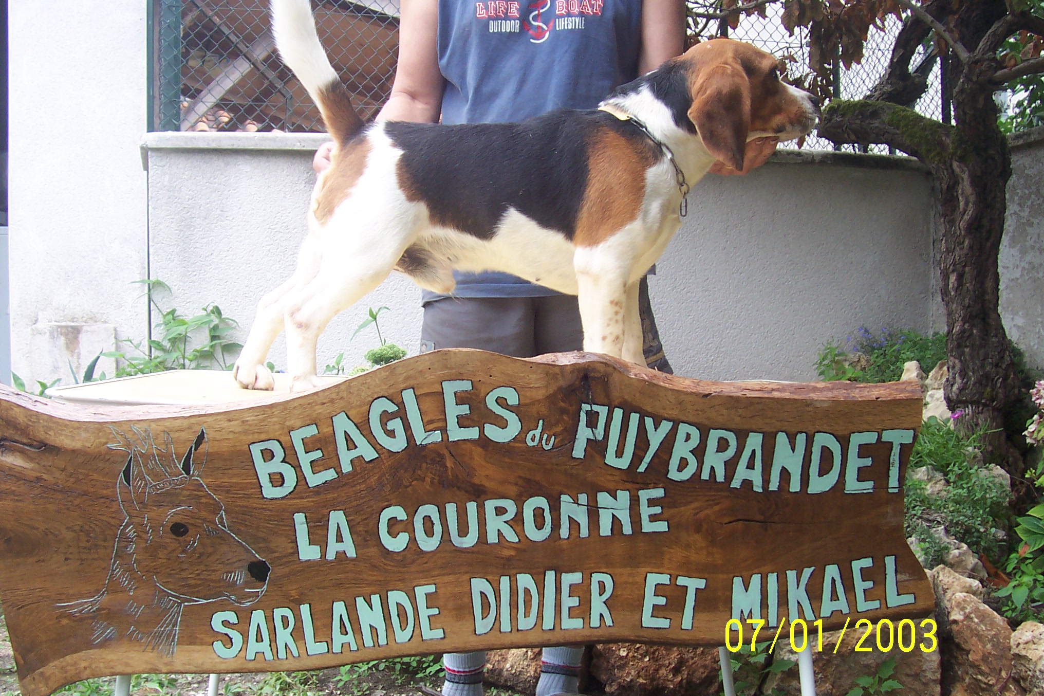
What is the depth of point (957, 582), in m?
2.342
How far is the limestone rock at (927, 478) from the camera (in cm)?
303.7
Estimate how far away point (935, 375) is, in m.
3.936
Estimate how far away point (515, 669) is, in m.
2.422
